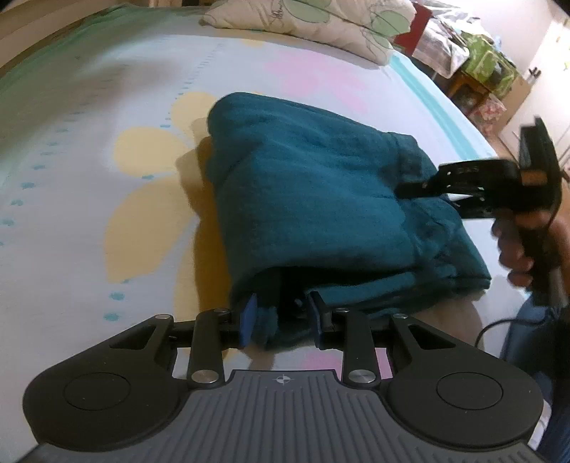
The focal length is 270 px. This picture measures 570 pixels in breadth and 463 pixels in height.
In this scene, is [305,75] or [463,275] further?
[305,75]

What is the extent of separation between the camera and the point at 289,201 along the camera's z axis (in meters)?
0.16

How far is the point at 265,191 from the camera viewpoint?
16.4cm

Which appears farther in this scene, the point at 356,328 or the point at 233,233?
the point at 233,233

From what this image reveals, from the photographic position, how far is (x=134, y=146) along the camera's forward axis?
0.27 metres

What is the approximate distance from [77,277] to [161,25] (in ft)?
2.63

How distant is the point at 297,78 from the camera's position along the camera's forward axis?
459 millimetres

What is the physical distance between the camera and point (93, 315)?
16.6cm

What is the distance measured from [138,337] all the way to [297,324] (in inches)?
4.37

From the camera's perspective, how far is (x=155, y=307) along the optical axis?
0.18m

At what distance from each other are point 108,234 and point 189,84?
31.2 cm

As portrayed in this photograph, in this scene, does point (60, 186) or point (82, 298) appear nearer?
point (82, 298)

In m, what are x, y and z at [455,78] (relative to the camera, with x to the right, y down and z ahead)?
(1.139, -1.033, 1.205)

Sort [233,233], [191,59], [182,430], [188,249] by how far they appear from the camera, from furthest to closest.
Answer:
[191,59], [188,249], [233,233], [182,430]

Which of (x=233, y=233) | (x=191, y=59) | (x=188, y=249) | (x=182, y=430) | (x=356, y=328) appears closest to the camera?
(x=182, y=430)

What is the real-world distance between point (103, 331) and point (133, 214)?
4.32 inches

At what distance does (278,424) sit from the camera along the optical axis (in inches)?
1.82

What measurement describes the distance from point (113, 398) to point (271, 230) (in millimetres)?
120

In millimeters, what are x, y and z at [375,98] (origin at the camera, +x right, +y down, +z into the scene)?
(204, -294, 481)

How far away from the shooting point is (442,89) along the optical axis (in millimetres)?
1326

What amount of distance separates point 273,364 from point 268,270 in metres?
0.08

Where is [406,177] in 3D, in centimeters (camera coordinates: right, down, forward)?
(13.1, -6.2, 24.8)

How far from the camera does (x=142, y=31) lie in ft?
1.68
